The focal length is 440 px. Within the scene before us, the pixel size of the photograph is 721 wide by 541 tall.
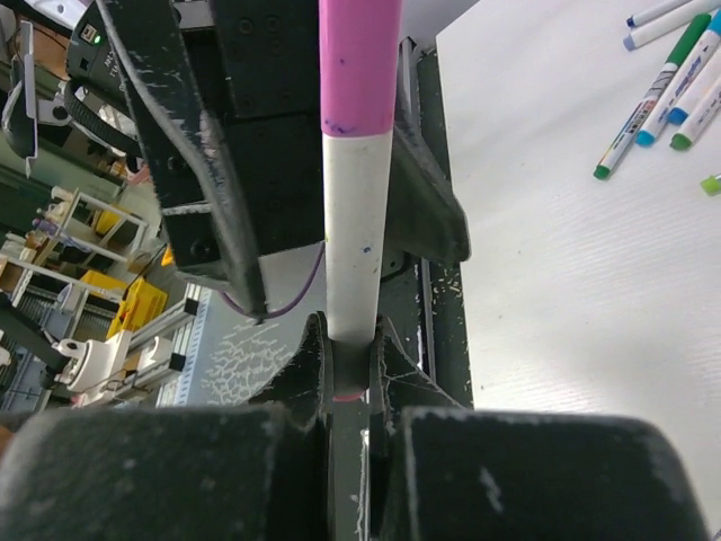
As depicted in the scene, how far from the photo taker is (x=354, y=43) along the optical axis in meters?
0.071

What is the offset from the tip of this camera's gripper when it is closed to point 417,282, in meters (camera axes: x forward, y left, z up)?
(0.295, -0.059, 0.006)

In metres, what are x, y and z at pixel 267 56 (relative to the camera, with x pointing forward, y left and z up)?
(0.141, 0.030, 0.069)

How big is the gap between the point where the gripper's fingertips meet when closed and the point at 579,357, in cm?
22.4

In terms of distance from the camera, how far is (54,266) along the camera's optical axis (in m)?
4.241

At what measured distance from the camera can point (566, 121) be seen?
395 mm

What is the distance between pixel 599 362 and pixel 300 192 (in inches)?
9.56

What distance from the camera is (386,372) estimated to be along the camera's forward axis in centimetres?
9.5

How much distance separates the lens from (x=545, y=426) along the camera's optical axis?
0.034 metres

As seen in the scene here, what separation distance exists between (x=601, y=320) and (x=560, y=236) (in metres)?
0.080

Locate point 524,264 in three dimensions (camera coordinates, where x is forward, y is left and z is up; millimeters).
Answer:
(367, -137, 6)

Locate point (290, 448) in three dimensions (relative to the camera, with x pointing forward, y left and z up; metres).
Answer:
(0.039, 0.006, -0.016)

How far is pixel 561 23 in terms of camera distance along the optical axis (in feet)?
1.469

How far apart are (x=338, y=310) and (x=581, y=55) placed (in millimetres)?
427

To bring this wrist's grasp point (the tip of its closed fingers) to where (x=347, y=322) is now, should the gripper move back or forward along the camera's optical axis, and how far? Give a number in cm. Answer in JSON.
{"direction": "back", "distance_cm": 3.8}

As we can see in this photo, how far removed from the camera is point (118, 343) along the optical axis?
3.087 feet

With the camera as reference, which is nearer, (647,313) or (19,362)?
(647,313)

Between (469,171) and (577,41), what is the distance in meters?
0.158

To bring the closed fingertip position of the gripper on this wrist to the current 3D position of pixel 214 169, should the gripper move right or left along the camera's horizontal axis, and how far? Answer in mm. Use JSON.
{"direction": "left", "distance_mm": 37}

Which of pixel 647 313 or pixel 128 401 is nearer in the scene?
pixel 647 313

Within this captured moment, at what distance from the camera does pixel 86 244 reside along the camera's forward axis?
425.3 centimetres

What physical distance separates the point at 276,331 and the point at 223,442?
57.1 cm

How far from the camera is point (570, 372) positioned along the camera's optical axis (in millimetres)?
306

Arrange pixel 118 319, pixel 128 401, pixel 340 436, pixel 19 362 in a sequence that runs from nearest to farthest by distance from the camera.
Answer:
1. pixel 340 436
2. pixel 128 401
3. pixel 19 362
4. pixel 118 319

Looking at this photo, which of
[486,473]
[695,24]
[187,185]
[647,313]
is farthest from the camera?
[695,24]

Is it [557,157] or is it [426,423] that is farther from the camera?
[557,157]

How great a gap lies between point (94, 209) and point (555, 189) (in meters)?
5.005
